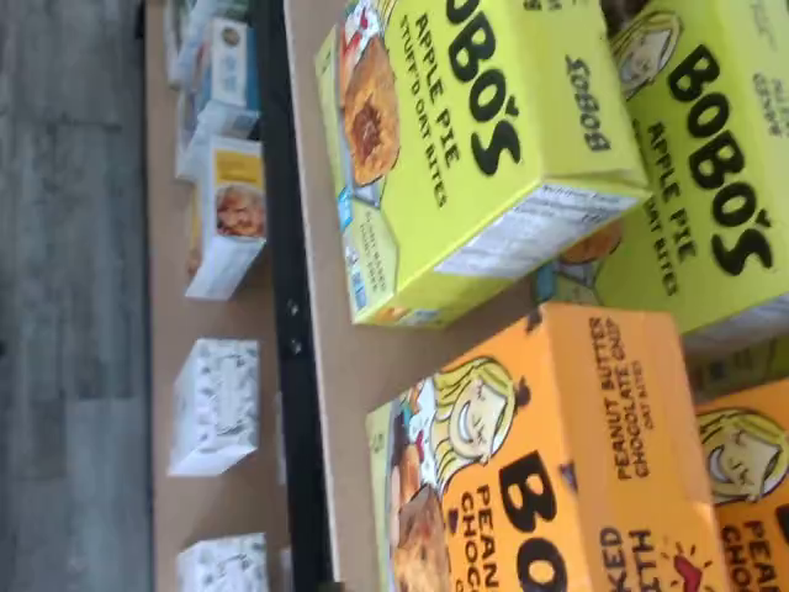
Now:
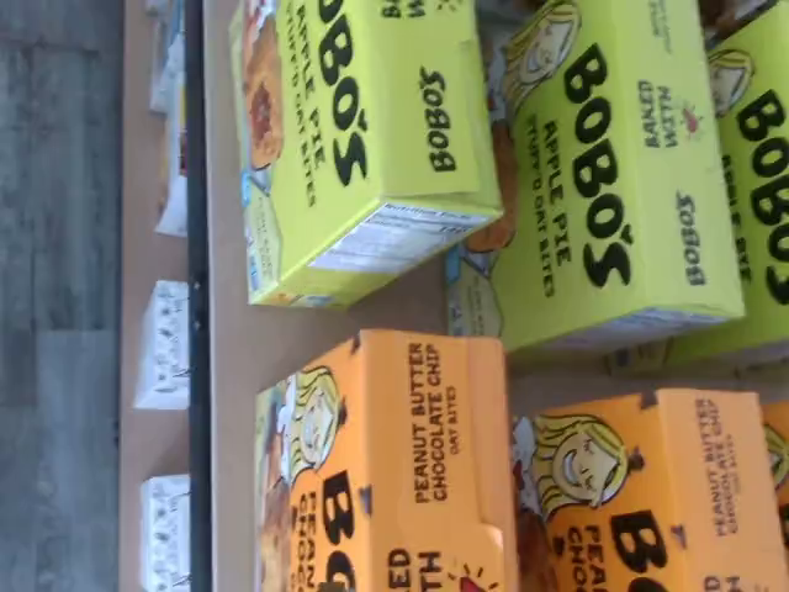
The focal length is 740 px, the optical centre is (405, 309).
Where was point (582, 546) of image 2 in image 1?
[741, 545]
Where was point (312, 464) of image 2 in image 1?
[477, 458]
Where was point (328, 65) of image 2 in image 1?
[462, 63]
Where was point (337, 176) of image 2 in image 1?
[477, 169]
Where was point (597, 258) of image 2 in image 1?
[729, 247]
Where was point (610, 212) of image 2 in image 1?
[741, 199]
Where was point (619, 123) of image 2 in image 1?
[740, 114]
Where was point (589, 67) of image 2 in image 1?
[698, 66]
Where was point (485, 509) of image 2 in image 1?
[687, 486]
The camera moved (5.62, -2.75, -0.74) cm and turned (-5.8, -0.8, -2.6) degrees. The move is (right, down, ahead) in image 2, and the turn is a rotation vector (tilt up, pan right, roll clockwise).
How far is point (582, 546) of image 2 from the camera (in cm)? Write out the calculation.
Same point in image 1: (741, 545)
Lens distortion: small
Corrected for the turn = (741, 545) rotated by (5.8, 0.8, 2.6) degrees = (735, 481)
Disparity in x = 735 - 582 = 153 px
Pixels from centre = 735 - 405 = 330 px
Depth = (focal length * move right - pixels from centre * move ahead) / disparity = (740 * 5.62 - 330 * (-0.74)) / 153 = (4158.8 - (-244.2)) / 153 = 4403 / 153 = 28.8 cm
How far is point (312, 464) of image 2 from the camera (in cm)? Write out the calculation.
Same point in image 1: (477, 458)
Lens distortion: small
Corrected for the turn = (477, 458) rotated by (5.8, 0.8, 2.6) degrees = (481, 385)
Disparity in x = 481 - 312 = 169 px
Pixels from centre = 481 - 405 = 76 px
Depth = (focal length * move right - pixels from centre * move ahead) / disparity = (740 * 5.62 - 76 * (-0.74)) / 169 = (4158.8 - (-56.24)) / 169 = 4215.04 / 169 = 24.9 cm
